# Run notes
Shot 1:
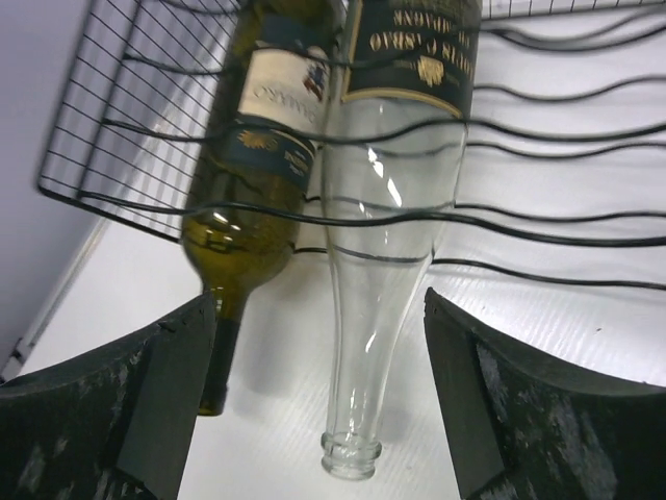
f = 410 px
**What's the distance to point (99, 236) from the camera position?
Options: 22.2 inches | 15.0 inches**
15.0 inches

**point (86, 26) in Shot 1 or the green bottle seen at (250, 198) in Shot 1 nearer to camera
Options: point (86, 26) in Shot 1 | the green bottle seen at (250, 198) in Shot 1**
the green bottle seen at (250, 198) in Shot 1

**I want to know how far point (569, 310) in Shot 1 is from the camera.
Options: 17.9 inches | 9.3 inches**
9.3 inches

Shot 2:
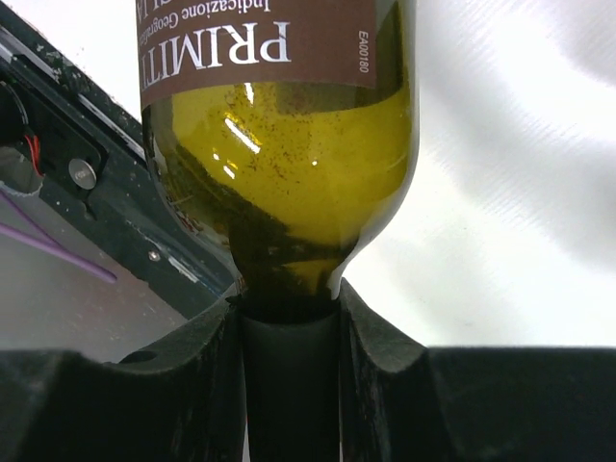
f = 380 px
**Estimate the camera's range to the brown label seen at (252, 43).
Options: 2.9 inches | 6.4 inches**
2.9 inches

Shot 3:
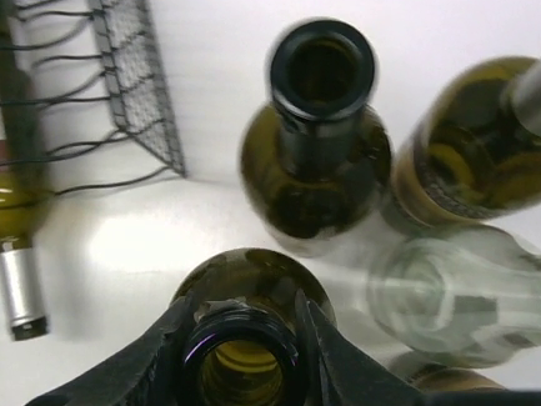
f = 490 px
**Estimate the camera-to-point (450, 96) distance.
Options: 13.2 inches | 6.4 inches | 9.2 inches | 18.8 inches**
9.2 inches

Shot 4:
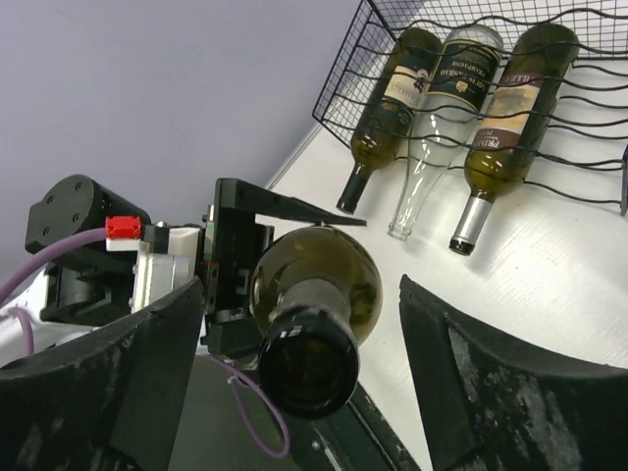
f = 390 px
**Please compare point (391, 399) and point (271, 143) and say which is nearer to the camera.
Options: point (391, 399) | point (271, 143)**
point (391, 399)

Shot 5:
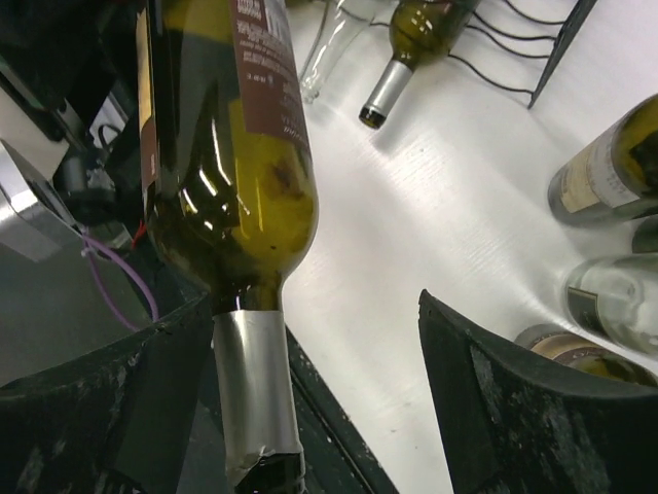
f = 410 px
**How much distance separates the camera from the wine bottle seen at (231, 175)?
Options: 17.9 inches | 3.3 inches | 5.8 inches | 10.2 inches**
5.8 inches

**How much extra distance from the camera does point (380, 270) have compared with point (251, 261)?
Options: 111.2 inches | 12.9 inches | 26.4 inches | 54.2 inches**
12.9 inches

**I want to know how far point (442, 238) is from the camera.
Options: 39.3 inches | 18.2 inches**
18.2 inches

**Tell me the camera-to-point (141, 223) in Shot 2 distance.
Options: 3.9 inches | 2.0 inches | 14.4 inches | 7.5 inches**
14.4 inches

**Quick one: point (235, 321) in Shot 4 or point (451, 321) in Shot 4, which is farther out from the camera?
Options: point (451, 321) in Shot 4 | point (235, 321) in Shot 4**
point (235, 321) in Shot 4

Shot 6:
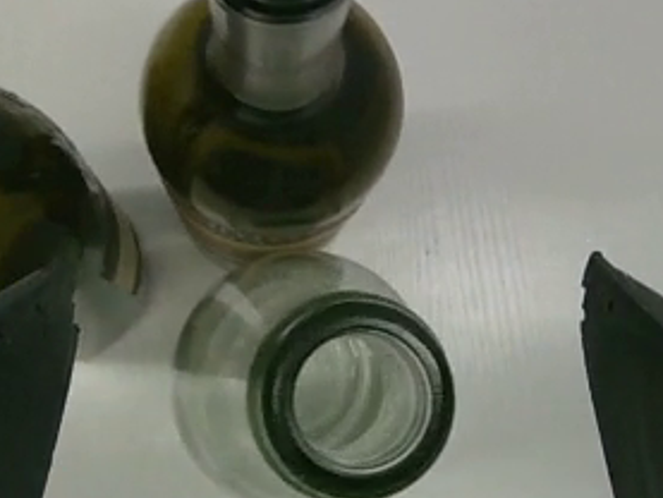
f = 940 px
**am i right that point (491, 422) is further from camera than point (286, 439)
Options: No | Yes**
Yes

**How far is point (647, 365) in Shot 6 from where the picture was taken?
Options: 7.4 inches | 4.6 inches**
4.6 inches

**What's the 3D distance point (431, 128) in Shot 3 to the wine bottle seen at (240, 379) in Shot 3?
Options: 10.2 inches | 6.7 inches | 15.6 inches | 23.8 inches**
6.7 inches

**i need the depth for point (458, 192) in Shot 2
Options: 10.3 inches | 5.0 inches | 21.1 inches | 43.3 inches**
10.3 inches

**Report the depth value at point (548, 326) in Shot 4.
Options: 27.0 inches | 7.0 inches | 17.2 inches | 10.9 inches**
17.2 inches

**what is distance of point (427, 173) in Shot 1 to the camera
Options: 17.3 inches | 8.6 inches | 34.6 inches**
8.6 inches

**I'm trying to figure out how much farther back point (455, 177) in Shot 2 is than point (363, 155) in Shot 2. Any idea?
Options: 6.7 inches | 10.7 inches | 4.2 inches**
6.7 inches

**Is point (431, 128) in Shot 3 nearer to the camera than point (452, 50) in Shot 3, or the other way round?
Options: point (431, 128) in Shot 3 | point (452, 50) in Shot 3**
point (431, 128) in Shot 3

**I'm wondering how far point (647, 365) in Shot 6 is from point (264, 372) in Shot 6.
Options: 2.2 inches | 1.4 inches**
2.2 inches

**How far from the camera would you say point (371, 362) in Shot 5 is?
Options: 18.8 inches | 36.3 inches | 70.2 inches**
18.8 inches

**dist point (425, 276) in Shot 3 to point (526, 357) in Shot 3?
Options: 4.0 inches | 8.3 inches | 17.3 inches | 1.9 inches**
8.3 inches

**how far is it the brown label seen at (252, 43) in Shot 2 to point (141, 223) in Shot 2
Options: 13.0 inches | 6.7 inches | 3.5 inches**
13.0 inches

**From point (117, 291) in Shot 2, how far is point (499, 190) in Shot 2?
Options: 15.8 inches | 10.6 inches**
15.8 inches

